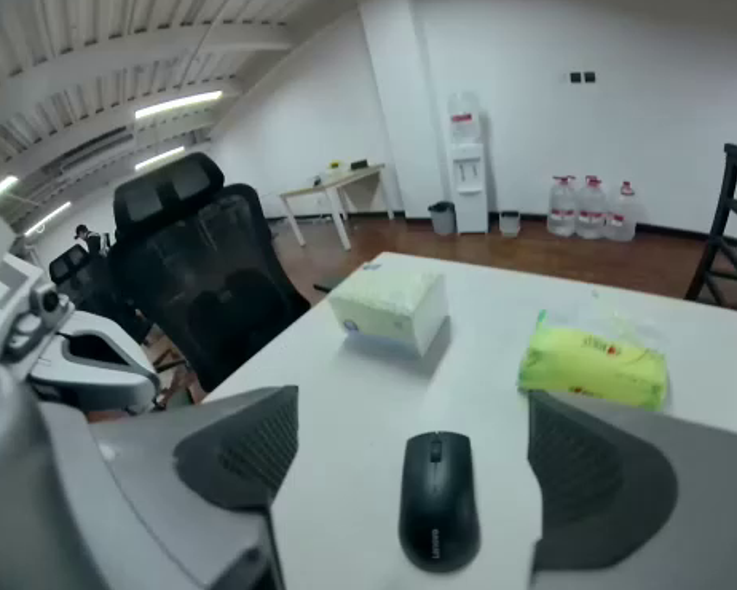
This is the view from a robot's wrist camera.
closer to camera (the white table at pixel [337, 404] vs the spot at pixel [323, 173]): The white table at pixel [337, 404].
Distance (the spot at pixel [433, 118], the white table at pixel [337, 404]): 2.42 m.
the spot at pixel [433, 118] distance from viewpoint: 1.84 m.
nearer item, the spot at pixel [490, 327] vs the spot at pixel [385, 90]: The spot at pixel [490, 327].
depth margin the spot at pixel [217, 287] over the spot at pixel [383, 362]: 0.44 m.
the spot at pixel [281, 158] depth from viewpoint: 3.77 m.
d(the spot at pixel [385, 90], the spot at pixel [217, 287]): 2.34 m.
